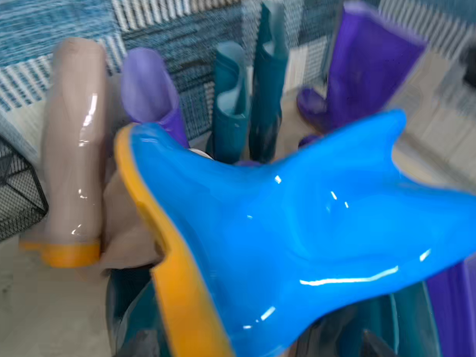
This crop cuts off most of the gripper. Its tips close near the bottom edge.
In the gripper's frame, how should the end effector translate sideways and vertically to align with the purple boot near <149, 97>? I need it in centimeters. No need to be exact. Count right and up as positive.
[-13, 5]

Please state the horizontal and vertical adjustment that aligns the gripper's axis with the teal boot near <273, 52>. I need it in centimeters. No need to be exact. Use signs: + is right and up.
[2, 9]

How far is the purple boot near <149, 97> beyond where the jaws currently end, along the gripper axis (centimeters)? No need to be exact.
27

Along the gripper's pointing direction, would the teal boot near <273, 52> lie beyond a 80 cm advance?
no

